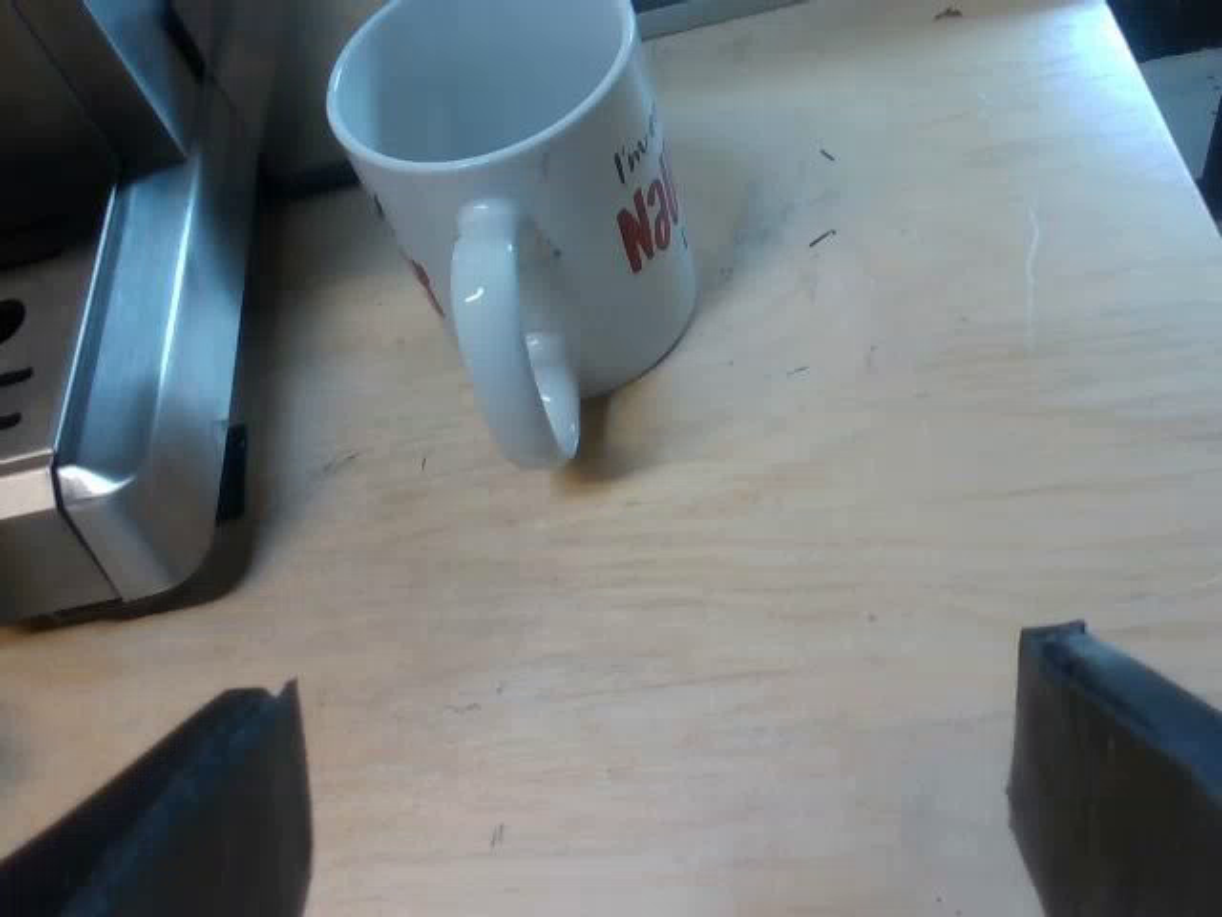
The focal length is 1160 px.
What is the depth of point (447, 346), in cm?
37.6
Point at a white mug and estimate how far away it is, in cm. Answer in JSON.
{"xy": [526, 191], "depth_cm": 28.2}
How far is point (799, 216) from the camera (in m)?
0.372
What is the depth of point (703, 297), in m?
0.363
